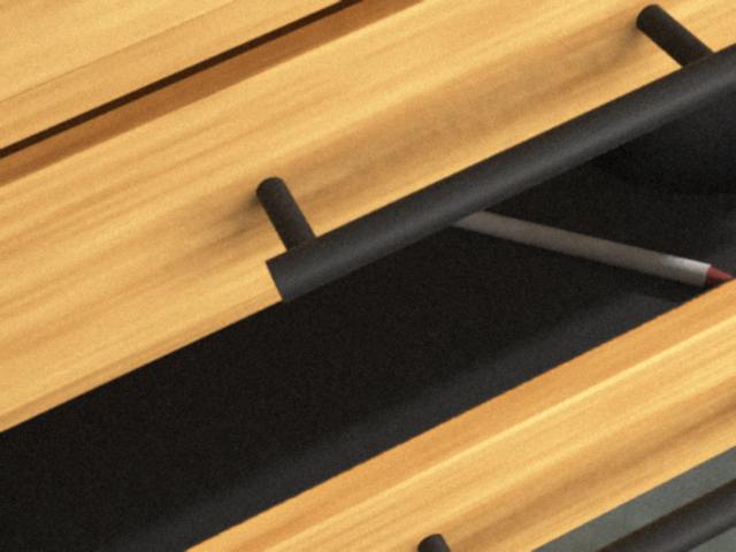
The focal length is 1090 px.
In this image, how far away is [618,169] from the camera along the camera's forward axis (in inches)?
16.32

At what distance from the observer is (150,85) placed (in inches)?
14.58

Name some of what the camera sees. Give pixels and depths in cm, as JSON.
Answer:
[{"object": "pen", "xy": [595, 248], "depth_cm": 38.9}]

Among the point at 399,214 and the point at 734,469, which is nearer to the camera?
the point at 399,214

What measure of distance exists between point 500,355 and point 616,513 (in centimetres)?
9.6

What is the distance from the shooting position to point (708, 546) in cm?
40.8

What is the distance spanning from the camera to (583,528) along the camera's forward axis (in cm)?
42.3

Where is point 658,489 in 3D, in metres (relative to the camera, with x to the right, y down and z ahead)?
(0.114, 0.084, 0.427)

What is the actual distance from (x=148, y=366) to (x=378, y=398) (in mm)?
91

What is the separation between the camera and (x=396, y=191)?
0.294 m

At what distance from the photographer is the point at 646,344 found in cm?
28.8

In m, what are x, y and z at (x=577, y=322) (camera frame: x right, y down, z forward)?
(0.073, 0.016, 0.378)

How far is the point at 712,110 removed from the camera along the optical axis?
0.373 meters

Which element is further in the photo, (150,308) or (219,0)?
(150,308)

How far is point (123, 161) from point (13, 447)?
18.1cm

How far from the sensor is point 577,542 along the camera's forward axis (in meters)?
0.420

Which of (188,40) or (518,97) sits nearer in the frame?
(188,40)

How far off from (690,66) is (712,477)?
0.699 ft
